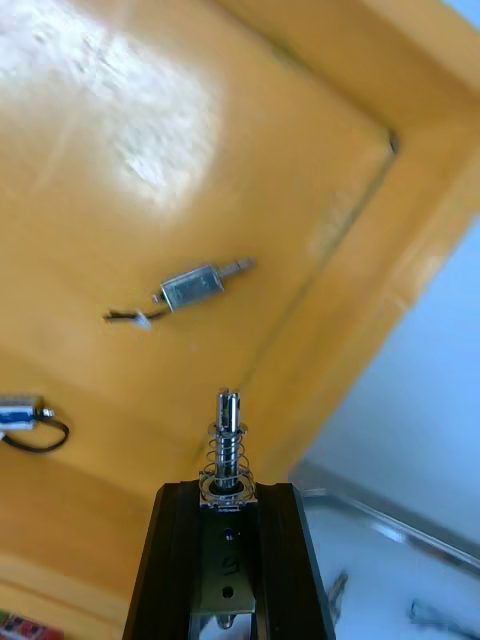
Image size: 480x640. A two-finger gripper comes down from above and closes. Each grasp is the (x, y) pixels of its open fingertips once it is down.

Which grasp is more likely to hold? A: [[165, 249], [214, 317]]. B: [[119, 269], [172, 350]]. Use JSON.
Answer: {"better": "A", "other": "misses"}

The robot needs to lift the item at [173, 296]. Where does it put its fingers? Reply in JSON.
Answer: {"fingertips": [[182, 249], [214, 312]]}

